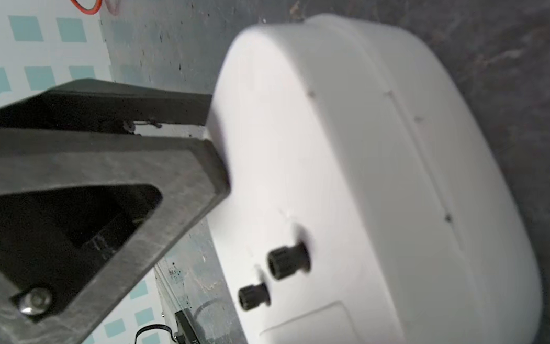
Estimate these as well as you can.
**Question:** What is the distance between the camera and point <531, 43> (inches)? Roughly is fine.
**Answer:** 2

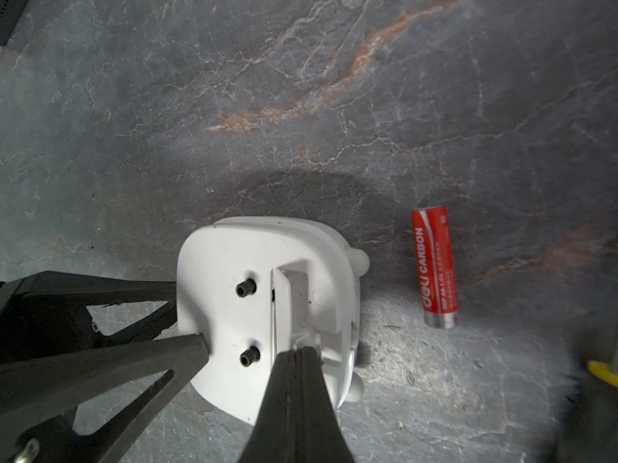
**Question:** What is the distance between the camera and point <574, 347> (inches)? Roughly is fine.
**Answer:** 4

